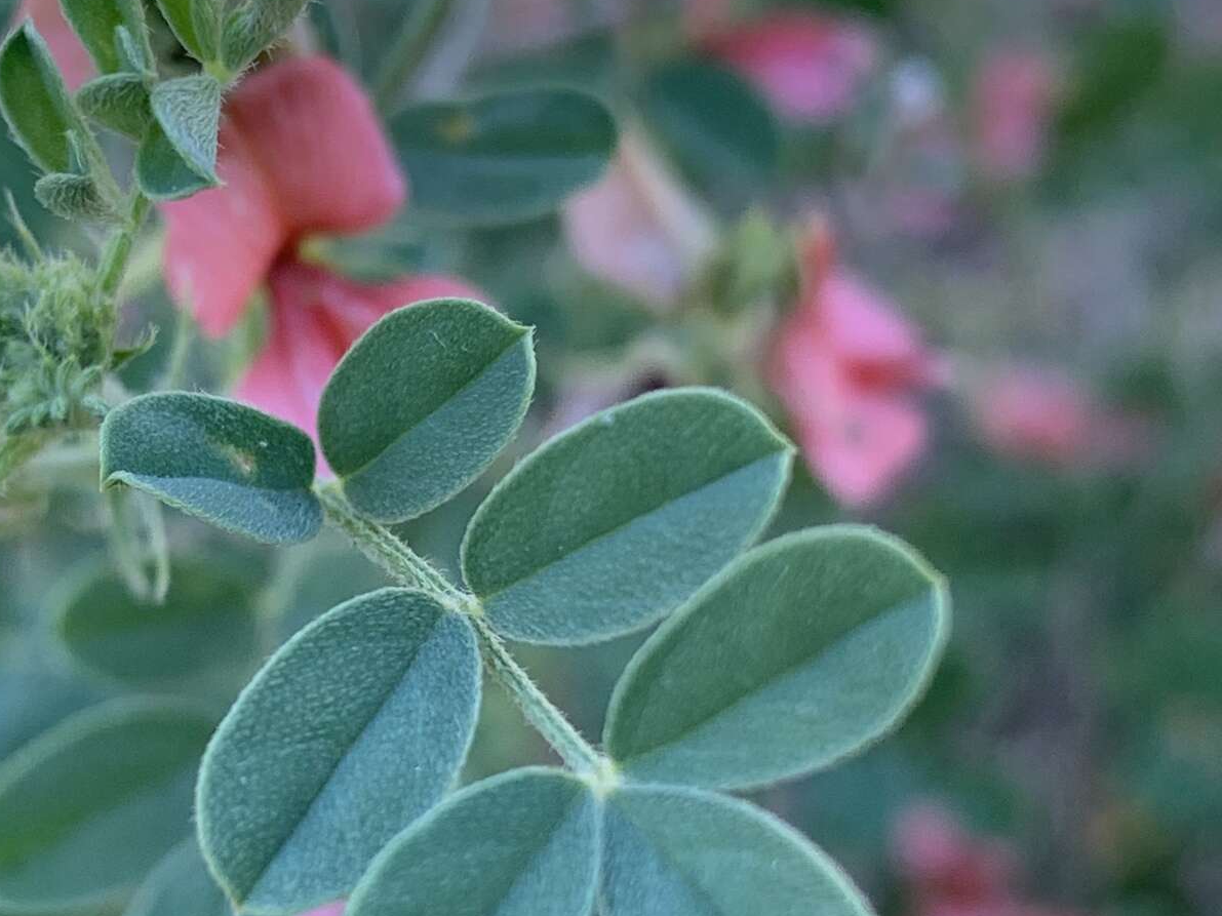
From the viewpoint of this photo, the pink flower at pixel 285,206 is 10.6 centimetres away.
